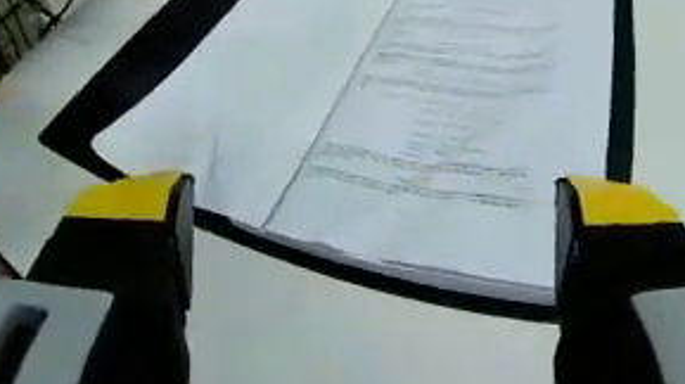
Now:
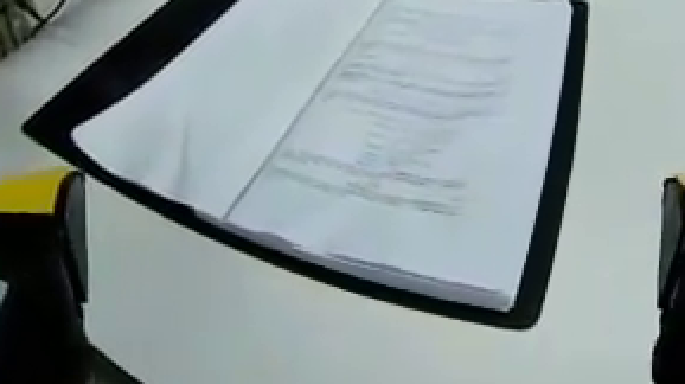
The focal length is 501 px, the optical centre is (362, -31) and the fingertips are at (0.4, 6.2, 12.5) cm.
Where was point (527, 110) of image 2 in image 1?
[580, 82]
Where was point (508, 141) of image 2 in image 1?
[565, 118]
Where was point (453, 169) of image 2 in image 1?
[511, 155]
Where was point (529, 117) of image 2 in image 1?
[584, 90]
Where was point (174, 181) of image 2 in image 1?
[205, 188]
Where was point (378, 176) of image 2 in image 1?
[429, 169]
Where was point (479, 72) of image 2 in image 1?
[525, 43]
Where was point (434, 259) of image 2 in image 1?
[498, 258]
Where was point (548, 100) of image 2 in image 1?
[601, 70]
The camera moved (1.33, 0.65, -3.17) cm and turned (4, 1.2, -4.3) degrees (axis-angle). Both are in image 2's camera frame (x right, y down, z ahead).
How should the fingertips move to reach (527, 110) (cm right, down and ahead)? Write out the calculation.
In image 1: (580, 82)
Lens distortion: too large to triangulate
Depth by eye ≈ 32.9 cm
Right of the camera ≈ 11.5 cm
Down from the camera ≈ 9.9 cm
From the fingertips = (right, down, depth) − fingertips = (11.5, 9.9, 32.9) − (0.4, 6.2, 12.5) = (11.1, 3.7, 20.4) cm
Would the fingertips close on that exact spot? no
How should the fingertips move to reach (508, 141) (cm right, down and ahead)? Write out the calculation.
In image 1: (565, 118)
Lens distortion: too large to triangulate
Depth by eye ≈ 30.6 cm
Right of the camera ≈ 9.6 cm
Down from the camera ≈ 11.3 cm
From the fingertips = (right, down, depth) − fingertips = (9.6, 11.3, 30.6) − (0.4, 6.2, 12.5) = (9.2, 5.1, 18.1) cm
Would the fingertips close on that exact spot? no
